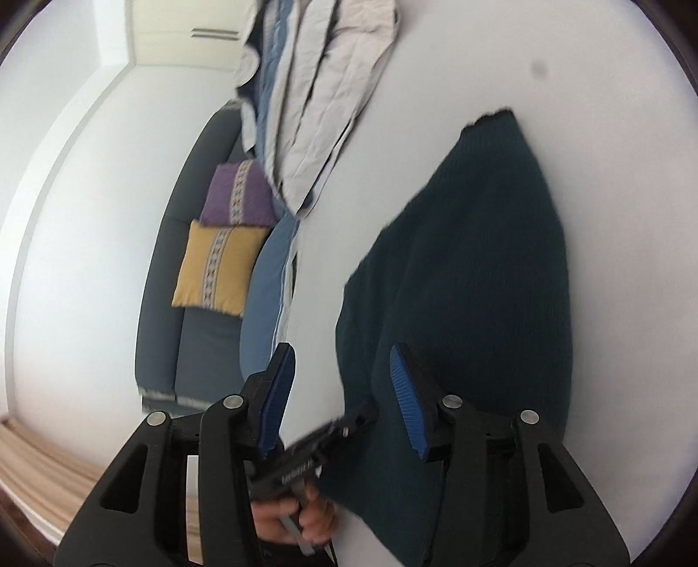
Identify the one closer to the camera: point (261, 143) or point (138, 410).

point (261, 143)

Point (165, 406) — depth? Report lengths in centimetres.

120.2

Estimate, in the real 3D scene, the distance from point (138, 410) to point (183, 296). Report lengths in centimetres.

86.9

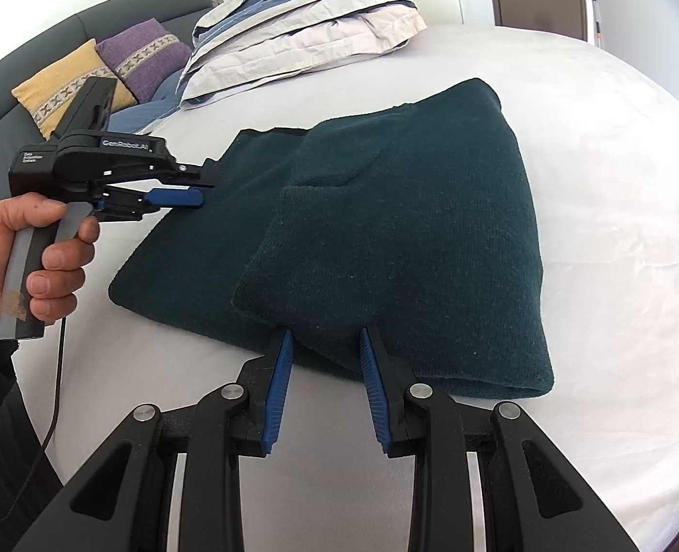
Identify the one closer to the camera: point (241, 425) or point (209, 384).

point (241, 425)

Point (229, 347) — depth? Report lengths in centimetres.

18.1

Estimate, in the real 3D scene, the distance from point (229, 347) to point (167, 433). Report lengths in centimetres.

12.1

